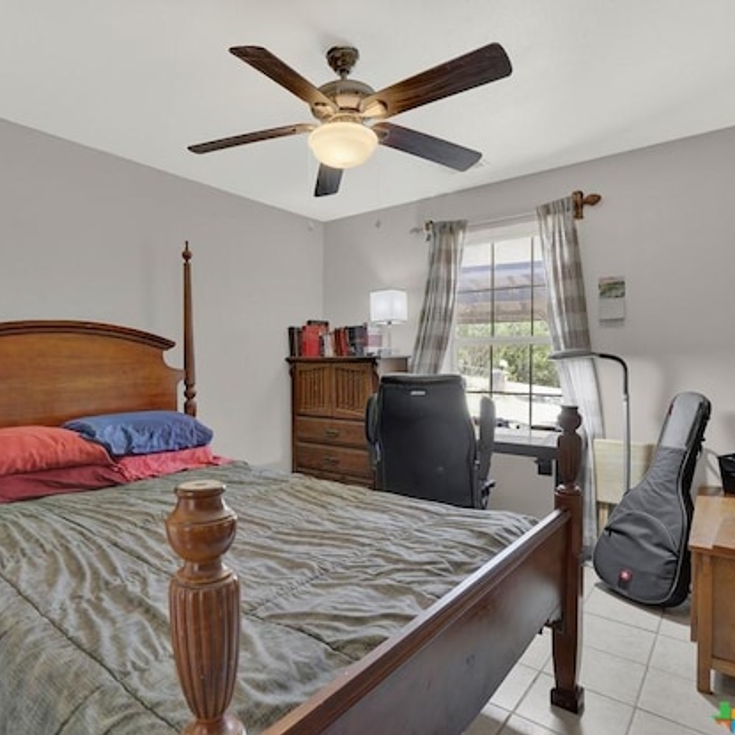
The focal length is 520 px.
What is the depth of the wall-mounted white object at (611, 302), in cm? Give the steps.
Opposite edges: (611, 276), (613, 323)
True size ≈ 29.9 cm
Size in the image = √((613 − 611)² + (323 − 276)²) = 47 px
Depth = focal length × true size ÷ size in the image = 520 × 29.9 ÷ 47 = 330.8 cm
